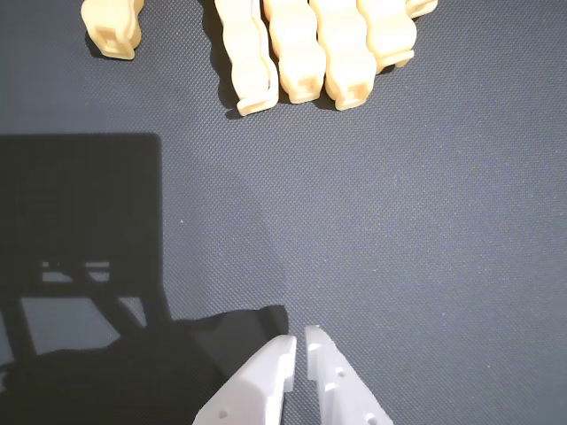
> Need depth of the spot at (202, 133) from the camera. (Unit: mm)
136 millimeters
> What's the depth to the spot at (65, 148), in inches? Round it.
5 inches
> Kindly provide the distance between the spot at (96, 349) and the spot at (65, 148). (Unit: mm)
65 millimeters
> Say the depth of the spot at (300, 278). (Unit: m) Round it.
0.14 meters
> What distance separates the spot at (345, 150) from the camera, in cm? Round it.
14 centimeters
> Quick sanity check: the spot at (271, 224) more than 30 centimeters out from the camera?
no
